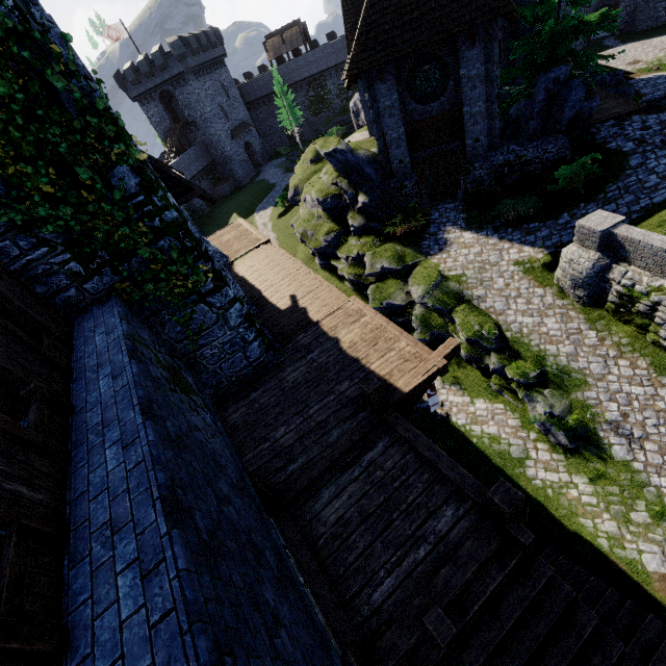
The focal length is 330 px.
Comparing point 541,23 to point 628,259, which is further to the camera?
point 541,23

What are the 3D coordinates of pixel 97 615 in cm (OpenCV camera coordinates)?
(-174, 208, 246)

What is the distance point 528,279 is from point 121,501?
15778mm

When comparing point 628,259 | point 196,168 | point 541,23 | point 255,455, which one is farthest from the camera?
point 196,168

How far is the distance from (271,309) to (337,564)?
841cm

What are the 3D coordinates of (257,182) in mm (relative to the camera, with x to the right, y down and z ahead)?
(-10585, -21096, 46719)

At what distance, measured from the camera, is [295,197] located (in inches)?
1006

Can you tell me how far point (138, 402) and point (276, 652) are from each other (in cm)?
297

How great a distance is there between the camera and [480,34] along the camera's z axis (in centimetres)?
1391

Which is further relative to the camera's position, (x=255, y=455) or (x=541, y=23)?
(x=541, y=23)

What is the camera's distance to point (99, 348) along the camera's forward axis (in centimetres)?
554

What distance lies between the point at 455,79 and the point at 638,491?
17555mm

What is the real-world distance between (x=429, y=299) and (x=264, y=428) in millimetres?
10260

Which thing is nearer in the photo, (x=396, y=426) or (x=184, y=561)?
(x=184, y=561)

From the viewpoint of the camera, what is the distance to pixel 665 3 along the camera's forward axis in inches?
1393

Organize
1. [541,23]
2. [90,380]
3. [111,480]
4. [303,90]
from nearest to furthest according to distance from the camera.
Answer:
[111,480] → [90,380] → [541,23] → [303,90]

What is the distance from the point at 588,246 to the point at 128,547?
1510 centimetres

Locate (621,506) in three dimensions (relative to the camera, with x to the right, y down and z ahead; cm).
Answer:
(828, 497, 955)

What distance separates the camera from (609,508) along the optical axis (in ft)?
31.6

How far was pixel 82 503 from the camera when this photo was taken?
10.7 ft

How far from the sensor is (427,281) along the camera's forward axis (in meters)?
15.8

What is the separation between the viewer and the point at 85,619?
2461mm

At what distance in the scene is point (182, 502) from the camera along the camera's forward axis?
3.21m
